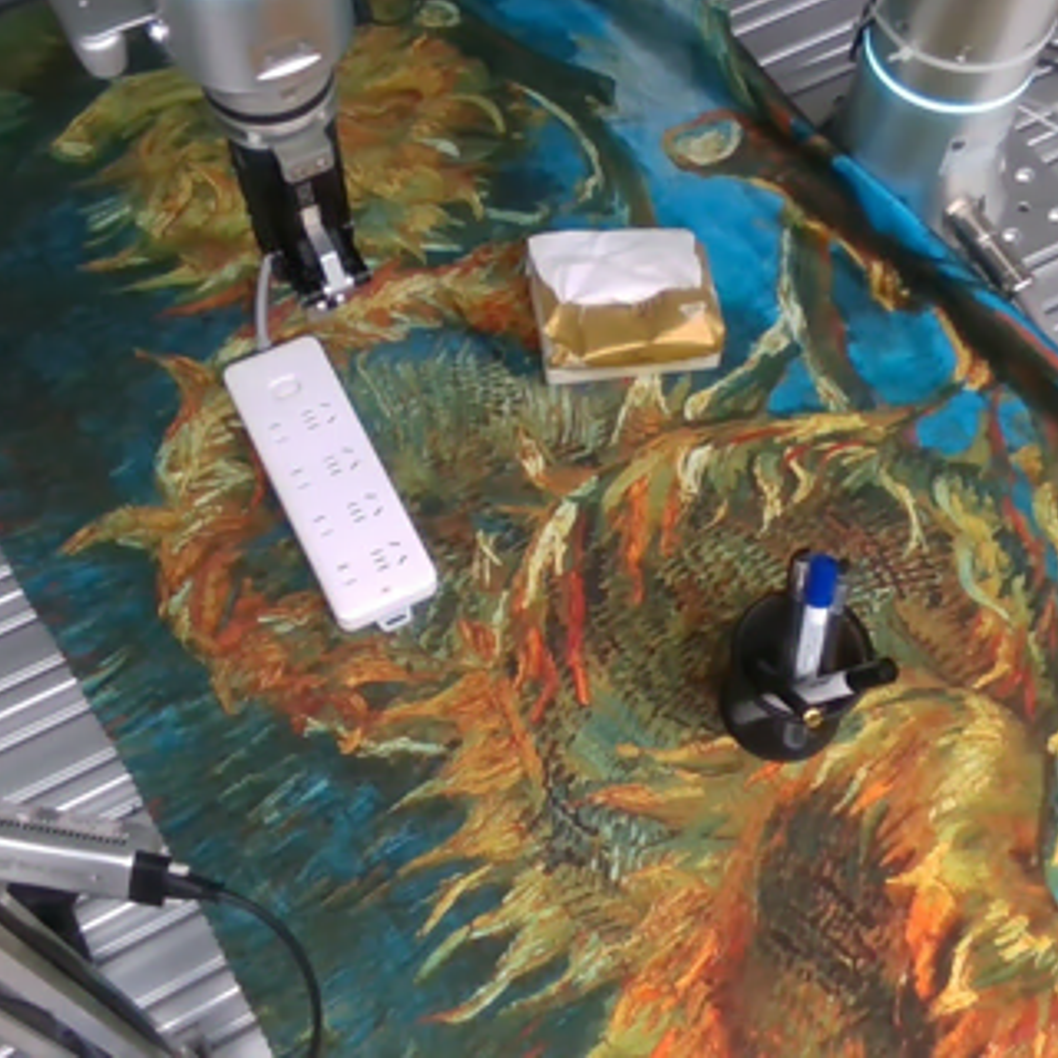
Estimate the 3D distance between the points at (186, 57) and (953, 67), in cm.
55.1
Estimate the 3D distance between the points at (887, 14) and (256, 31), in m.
0.517
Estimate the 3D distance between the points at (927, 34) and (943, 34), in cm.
1.2
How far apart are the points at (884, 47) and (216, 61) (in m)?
0.534
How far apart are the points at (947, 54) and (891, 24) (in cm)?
4.7
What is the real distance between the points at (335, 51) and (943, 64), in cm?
47.8
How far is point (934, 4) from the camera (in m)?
1.008
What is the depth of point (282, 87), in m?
0.744
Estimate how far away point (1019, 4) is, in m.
0.991
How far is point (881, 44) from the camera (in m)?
1.075
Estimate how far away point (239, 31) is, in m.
0.706
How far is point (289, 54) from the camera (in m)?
0.728
